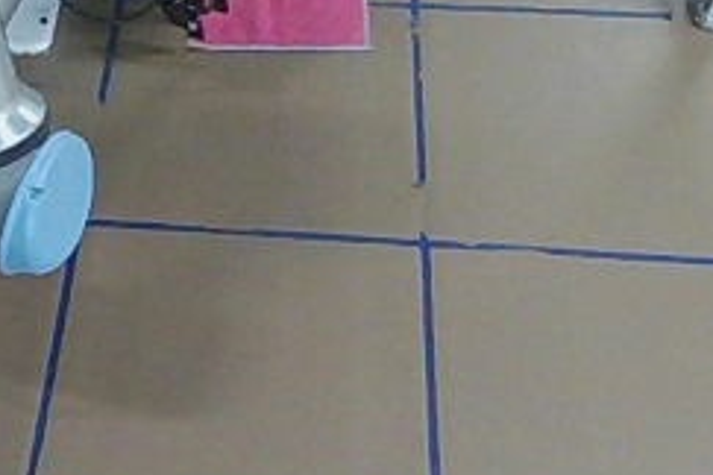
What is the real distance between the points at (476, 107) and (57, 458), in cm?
68.4
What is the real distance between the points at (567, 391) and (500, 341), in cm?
8.6
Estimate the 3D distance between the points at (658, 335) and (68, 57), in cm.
79.0
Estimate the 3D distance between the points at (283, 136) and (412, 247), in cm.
21.9
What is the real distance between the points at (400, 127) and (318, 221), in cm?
18.4
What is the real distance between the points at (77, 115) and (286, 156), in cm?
26.6
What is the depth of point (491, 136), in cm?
133.4
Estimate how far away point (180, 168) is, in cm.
130.1
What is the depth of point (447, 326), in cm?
117.7
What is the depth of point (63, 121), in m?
1.346
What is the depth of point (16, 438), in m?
1.098
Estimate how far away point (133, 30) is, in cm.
144.1
